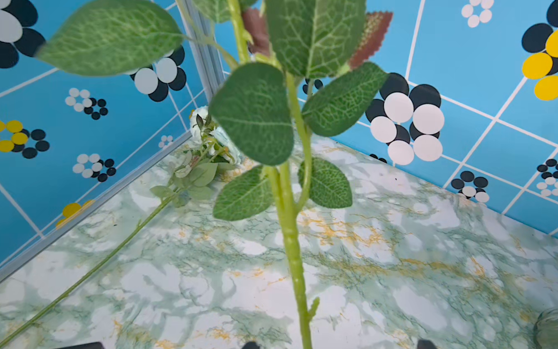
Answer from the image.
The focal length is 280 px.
[request] i need the depth for the point at (86, 90)
[reply] 55.5 cm
[request] camera to the point at (441, 137) distance pls
[reply] 46.3 cm
[request] How far from the camera would you say the point at (267, 313) is?
[reply] 40.0 cm
